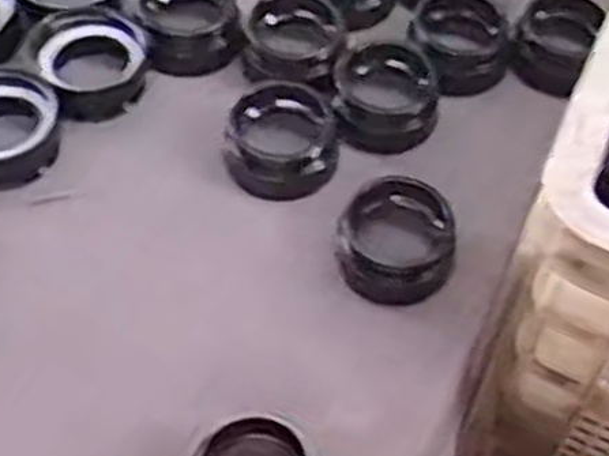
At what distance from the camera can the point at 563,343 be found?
0.542m

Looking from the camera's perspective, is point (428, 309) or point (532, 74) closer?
point (428, 309)

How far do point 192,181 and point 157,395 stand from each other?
0.136 metres

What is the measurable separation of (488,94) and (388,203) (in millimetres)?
119

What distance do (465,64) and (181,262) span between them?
216 mm

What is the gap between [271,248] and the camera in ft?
1.935

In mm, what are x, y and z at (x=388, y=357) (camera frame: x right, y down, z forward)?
(46, 70, 542)

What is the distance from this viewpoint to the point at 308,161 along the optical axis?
0.594 m

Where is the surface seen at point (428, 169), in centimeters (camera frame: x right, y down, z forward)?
(7.4, -3.5, 59.5)

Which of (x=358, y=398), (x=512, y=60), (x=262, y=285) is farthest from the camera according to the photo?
(x=512, y=60)

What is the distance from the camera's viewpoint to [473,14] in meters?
0.645

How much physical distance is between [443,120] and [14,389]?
29.1cm

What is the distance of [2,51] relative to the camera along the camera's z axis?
654 mm

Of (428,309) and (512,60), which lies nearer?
(428,309)

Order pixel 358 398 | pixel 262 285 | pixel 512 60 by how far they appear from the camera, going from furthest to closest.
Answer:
pixel 512 60, pixel 262 285, pixel 358 398

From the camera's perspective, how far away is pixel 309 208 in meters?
0.594

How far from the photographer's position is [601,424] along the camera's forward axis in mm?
580

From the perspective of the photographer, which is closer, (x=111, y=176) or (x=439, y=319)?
(x=439, y=319)

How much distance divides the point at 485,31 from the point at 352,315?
214mm

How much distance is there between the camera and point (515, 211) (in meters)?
0.576

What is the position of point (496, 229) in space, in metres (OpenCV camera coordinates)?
(0.111, 0.001, 0.575)

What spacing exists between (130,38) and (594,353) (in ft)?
1.126

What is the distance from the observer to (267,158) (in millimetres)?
589
